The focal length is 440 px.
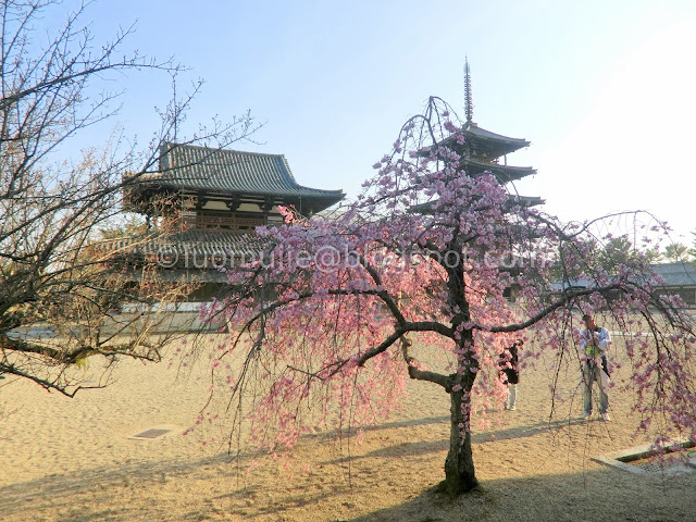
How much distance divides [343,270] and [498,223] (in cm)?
181

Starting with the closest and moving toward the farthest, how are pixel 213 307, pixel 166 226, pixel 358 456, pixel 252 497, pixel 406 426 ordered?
pixel 213 307
pixel 252 497
pixel 358 456
pixel 406 426
pixel 166 226

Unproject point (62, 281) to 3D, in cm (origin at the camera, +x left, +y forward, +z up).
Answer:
(225, 343, -16)

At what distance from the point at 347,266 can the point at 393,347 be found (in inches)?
103

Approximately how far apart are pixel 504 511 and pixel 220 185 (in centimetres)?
1903

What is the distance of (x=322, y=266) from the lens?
4168mm

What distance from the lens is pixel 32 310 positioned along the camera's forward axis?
458 cm

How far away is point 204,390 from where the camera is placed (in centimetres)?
1124

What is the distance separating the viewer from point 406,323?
484cm

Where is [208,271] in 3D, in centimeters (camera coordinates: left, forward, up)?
(609, 1897, -45)

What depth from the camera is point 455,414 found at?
502 centimetres

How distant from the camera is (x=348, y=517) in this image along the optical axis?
4.77 meters

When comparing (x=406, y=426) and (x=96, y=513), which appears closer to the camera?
(x=96, y=513)

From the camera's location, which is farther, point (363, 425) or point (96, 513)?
point (363, 425)

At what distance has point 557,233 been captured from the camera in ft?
14.3

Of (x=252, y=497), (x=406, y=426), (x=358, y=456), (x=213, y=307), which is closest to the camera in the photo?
(x=213, y=307)

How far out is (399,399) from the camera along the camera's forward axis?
9500 millimetres

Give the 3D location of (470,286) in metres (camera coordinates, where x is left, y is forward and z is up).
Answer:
(-1.59, 5.65, -0.33)

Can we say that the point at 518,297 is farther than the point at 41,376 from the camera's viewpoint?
No

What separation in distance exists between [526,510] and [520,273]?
8.31ft

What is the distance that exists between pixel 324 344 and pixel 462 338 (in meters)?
1.68

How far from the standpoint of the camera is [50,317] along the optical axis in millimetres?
5035

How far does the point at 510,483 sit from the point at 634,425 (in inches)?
134
